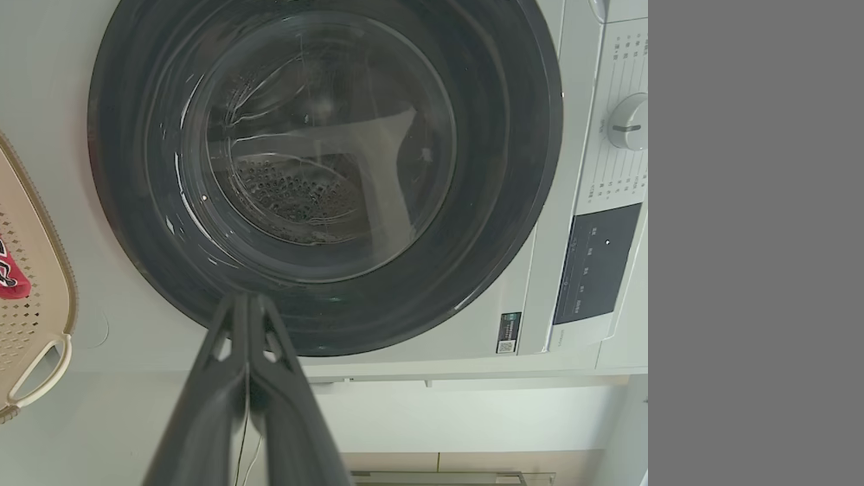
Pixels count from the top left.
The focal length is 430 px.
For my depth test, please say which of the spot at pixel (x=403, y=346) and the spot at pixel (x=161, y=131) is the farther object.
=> spot at pixel (x=403, y=346)
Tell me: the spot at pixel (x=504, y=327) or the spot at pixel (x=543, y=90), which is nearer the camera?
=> spot at pixel (x=543, y=90)
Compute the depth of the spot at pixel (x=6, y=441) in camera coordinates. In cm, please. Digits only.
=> 52.4
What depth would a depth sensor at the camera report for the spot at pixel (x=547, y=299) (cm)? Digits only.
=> 47.8
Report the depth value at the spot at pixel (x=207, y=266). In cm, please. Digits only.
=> 46.0
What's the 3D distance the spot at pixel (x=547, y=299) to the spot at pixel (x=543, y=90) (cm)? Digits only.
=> 21.8
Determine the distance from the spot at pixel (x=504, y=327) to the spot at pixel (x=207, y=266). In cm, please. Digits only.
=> 32.8
